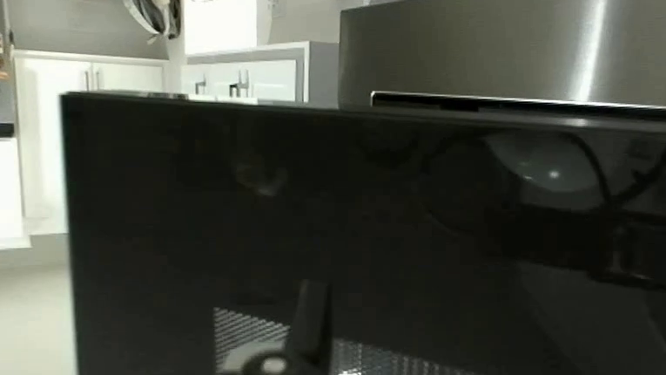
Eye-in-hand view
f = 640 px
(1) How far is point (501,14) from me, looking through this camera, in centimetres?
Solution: About 43.4 centimetres from the camera.
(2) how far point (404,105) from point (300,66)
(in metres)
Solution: They're about 0.994 metres apart.
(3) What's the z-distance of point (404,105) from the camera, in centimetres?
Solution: It's about 54.3 centimetres away.
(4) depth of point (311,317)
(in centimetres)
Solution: Looks like 13.4 centimetres.
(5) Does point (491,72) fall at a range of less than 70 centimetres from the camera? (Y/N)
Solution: Y.
